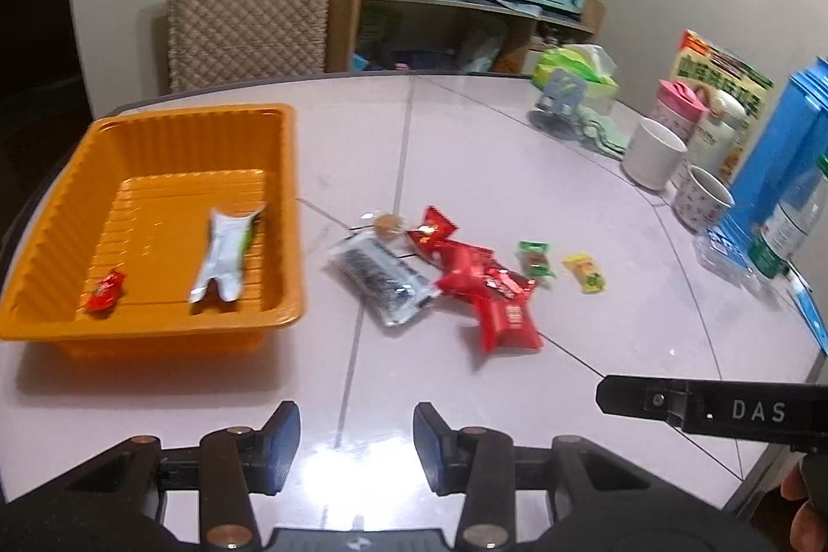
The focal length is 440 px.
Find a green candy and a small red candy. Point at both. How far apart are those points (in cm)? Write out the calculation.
Green candy: pixel (535, 258), depth ≈ 38.4 cm
Small red candy: pixel (102, 292), depth ≈ 30.5 cm
Difference across the image ≈ 37.0 cm
Depth difference = 38.4 - 30.5 = 7.9 cm
Straight-line distance = sqrt(difference across the image^2 + depth difference^2) = sqrt(37.0^2 + 7.9^2) = 37.8 cm
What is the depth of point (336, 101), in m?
0.566
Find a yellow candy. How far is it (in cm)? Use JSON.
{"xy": [583, 273], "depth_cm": 38.7}
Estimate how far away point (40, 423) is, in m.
0.251
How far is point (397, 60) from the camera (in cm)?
126.3
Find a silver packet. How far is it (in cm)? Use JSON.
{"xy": [224, 255], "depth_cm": 32.9}
